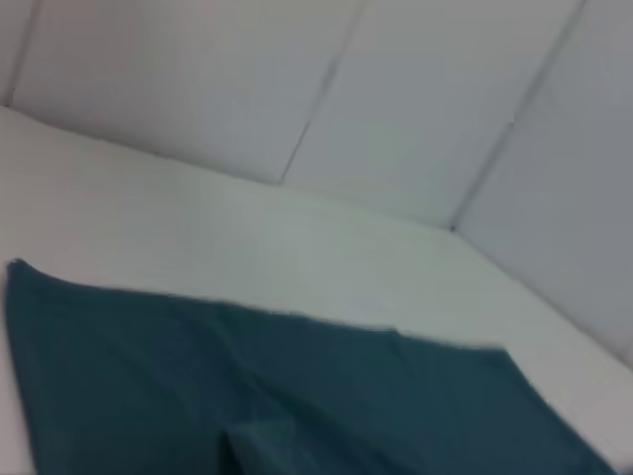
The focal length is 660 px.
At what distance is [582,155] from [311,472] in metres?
0.81

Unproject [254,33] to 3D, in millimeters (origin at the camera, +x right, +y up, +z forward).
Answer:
(-84, 275, 893)

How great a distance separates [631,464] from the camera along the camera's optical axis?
0.65m

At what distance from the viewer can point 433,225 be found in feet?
3.98

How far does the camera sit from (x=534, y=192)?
111.7 centimetres

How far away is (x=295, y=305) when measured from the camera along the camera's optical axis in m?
0.66

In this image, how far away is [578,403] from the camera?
73.9cm

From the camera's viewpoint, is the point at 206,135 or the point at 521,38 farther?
the point at 521,38

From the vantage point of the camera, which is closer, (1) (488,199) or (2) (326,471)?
(2) (326,471)

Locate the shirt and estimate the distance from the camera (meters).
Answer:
(286, 395), 0.498 meters

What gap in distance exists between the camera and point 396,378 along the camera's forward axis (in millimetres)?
601

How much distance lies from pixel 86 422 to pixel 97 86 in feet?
1.86

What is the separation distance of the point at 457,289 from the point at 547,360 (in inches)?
6.31

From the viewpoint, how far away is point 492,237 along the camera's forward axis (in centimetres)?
117.1

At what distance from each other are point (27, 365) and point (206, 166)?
0.58 metres

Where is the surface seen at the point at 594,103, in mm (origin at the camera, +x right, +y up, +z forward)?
(435, 210, 1055)

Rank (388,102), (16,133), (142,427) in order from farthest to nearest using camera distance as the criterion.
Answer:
1. (388,102)
2. (16,133)
3. (142,427)

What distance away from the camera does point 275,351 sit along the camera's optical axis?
1.807ft
